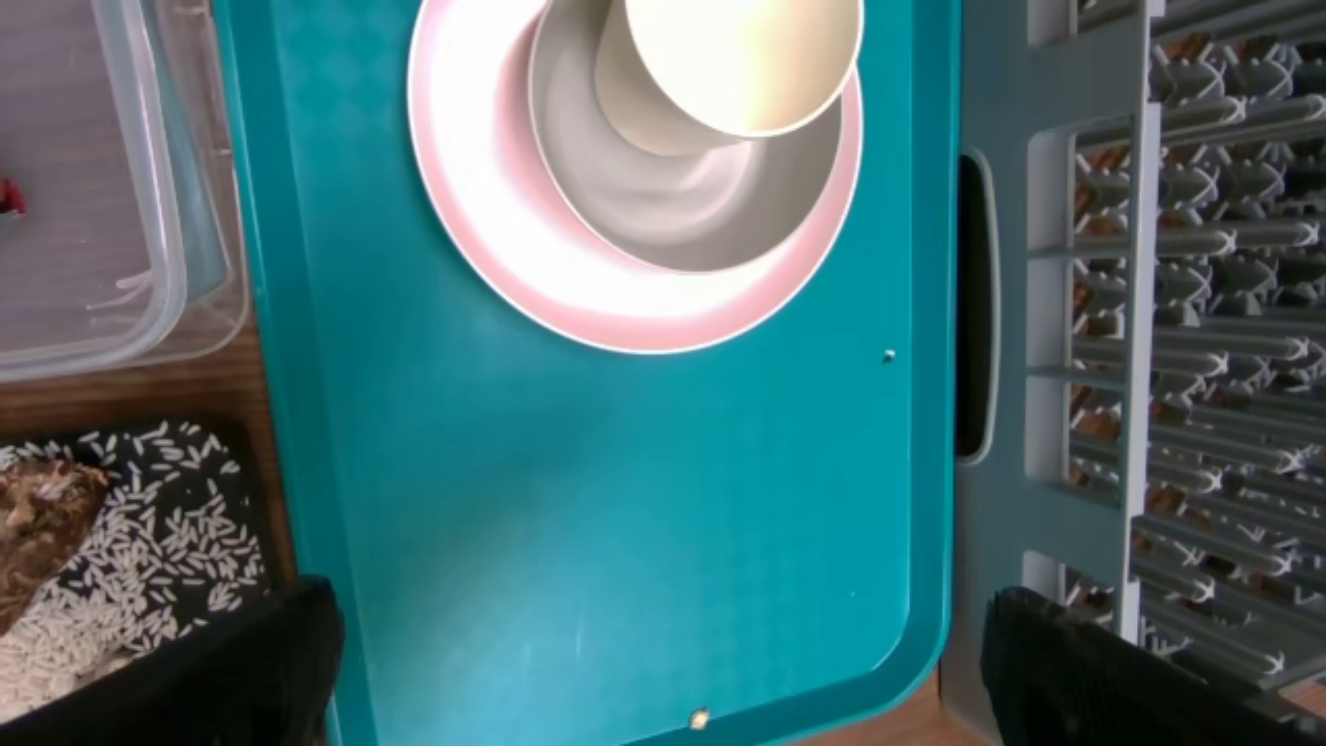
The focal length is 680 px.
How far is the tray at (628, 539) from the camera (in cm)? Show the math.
Actual size ~ 30.1 cm
Opposite edges: (268, 371), (952, 371)
Apparent size = 952 - 268 = 684 px
Depth = focal length * actual size / apparent size = 680 * 30.1 / 684 = 29.9 cm
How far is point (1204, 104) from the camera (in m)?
0.27
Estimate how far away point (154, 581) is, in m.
0.25
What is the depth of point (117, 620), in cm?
24.6
